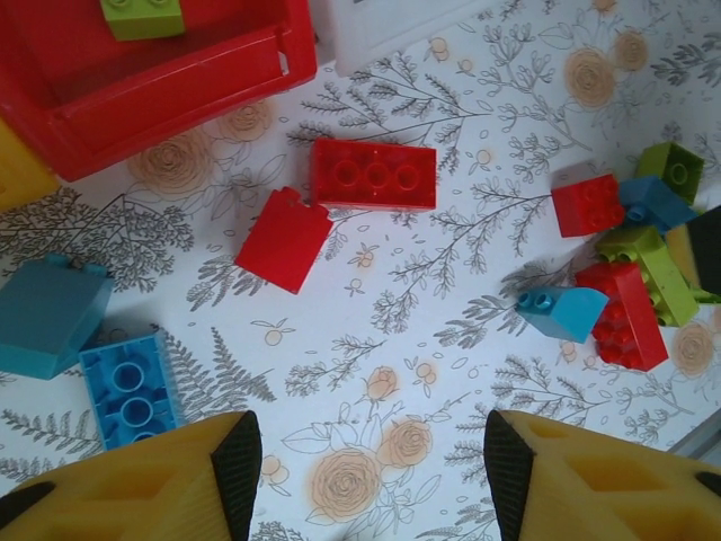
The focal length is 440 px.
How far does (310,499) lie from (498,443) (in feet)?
0.598

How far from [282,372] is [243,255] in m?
0.071

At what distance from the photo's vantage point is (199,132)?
218 millimetres

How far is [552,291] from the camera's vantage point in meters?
0.251

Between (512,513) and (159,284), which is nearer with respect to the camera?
(512,513)

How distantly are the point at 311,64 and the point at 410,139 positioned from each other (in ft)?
0.240

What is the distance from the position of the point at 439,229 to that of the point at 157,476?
0.682 feet

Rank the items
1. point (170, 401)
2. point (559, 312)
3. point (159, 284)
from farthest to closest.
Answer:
point (559, 312)
point (159, 284)
point (170, 401)

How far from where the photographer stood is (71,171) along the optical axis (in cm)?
17.4

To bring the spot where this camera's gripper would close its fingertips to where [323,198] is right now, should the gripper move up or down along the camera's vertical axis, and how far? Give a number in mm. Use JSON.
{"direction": "up", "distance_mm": 70}

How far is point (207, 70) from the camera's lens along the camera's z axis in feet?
0.586

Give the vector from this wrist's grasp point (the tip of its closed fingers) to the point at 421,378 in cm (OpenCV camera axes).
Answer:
(3.1, 2.7, 15.8)

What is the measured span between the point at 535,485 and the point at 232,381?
0.600ft

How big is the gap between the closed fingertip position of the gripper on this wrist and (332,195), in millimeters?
143

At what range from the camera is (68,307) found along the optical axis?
0.576 ft

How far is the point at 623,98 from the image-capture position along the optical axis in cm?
29.1

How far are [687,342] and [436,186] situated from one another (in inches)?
8.98

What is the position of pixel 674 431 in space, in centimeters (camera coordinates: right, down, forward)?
(21.8, 11.2, 30.5)

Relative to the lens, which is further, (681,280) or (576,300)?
(681,280)

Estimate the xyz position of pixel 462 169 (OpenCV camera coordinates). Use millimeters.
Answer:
(58, -60, 258)

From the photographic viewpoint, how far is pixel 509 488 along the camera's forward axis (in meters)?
0.080

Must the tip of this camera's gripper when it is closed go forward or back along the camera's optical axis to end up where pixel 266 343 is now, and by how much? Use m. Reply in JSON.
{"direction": "forward", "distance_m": 0.134}

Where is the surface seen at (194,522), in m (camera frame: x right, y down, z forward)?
(-0.024, 0.036, 0.062)

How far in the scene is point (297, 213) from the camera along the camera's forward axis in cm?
20.0

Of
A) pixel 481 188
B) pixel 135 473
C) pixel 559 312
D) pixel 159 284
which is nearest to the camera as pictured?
pixel 135 473

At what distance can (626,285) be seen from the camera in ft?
0.831

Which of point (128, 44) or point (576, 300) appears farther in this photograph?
point (576, 300)
